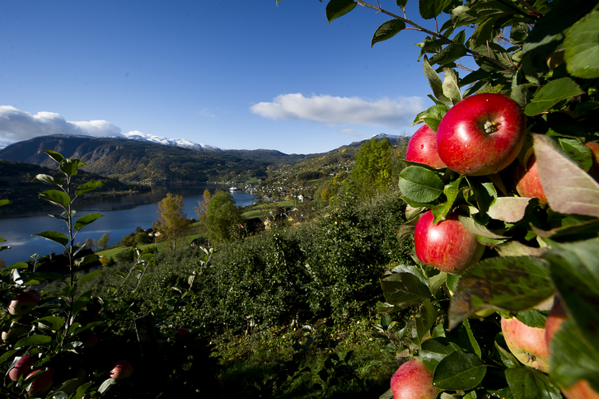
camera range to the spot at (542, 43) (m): 0.36
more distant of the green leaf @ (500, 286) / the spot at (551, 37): spot at (551, 37)
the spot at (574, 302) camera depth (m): 0.17
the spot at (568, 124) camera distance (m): 0.36
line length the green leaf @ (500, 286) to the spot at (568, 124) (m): 0.25
